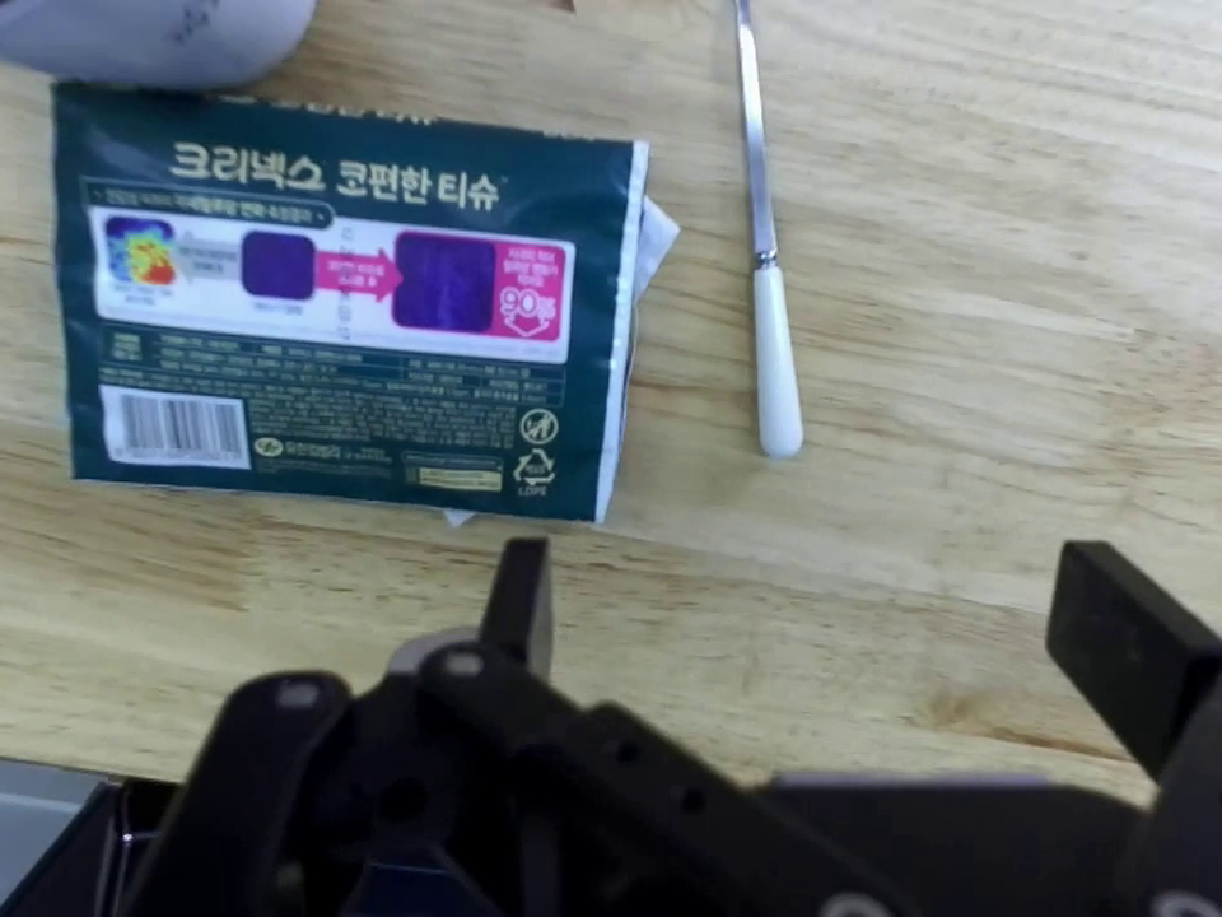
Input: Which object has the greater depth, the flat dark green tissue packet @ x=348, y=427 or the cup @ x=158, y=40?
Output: Farther: the flat dark green tissue packet
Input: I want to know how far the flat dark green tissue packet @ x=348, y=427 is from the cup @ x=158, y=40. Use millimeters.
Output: My estimate is 108 mm.
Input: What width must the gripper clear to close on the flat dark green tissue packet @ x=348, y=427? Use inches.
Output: Best guess: 4.3 in.
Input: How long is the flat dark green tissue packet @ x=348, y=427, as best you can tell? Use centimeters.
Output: Best guess, 16.0 cm.
